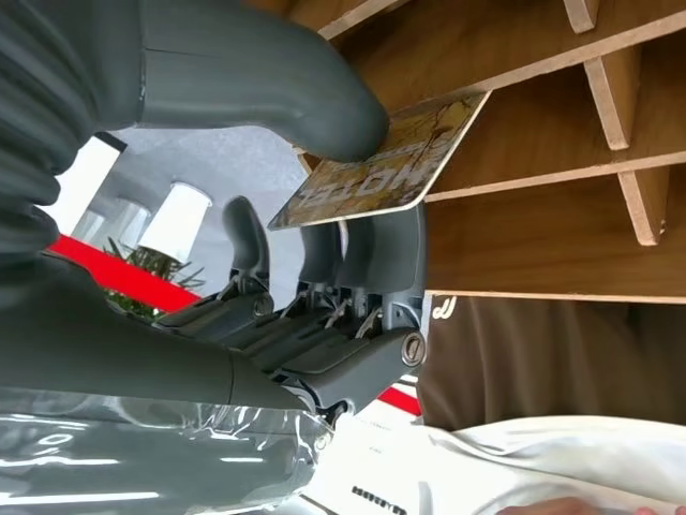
**At what distance from the camera does the point at (557, 479) appear?**
around 30.5 cm

**Estimate how far the point at (460, 449) lies from the point at (477, 436) in the physical scene.**
around 1.8 cm

**Report the point-to-point distance between the point at (557, 479) and the point at (649, 495).**
around 5.7 cm

**Say the depth of the point at (460, 449).**
around 33.7 cm

**10 cm: is the point at (649, 495) farther than that from the camera? Yes or no?**
yes

**Let me know whether the point at (477, 436) is farther from the camera than 60 cm. Yes or no?**
no

